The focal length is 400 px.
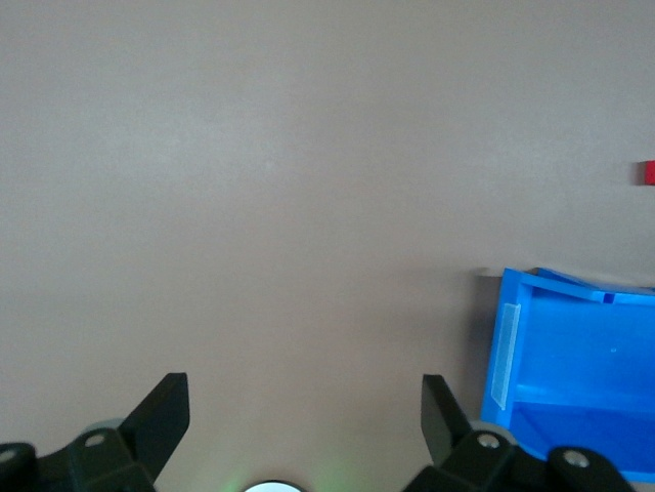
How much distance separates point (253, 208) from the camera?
600 mm

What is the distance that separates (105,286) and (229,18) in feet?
1.460

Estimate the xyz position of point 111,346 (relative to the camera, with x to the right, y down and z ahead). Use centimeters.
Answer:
(-35.0, 15.4, 62.9)

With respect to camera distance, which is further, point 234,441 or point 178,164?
point 234,441

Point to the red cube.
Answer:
(650, 171)

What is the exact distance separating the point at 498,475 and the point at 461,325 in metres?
0.546

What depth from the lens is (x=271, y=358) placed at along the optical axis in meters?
0.623

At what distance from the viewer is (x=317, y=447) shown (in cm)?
63.8

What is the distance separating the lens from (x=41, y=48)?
0.581m

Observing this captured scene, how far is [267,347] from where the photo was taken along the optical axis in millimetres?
621

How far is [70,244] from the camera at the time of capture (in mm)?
613

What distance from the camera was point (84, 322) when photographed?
24.62 inches

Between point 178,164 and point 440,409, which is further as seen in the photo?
point 178,164

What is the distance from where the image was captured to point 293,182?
1.952ft

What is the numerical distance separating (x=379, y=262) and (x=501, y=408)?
0.873ft

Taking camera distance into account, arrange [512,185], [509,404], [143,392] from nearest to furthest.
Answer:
[509,404]
[512,185]
[143,392]

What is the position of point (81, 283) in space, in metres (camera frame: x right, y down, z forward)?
(-0.392, 0.052, 0.619)

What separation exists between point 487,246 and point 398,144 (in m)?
0.204
